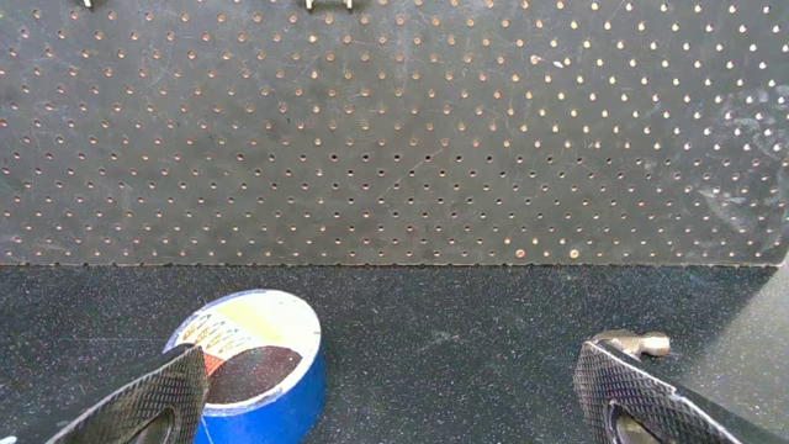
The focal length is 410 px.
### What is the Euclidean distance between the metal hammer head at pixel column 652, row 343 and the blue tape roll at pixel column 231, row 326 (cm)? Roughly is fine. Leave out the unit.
28

